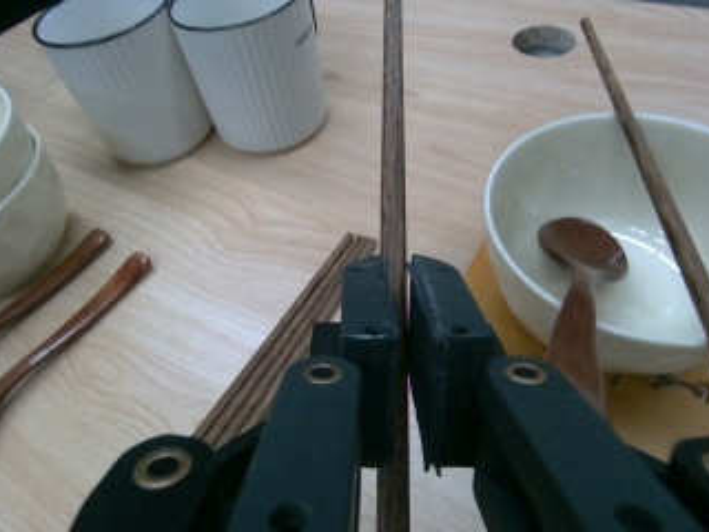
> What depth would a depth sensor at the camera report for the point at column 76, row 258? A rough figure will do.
roughly 30 cm
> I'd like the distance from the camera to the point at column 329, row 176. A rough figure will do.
roughly 32 cm
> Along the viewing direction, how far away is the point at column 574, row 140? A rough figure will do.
roughly 23 cm
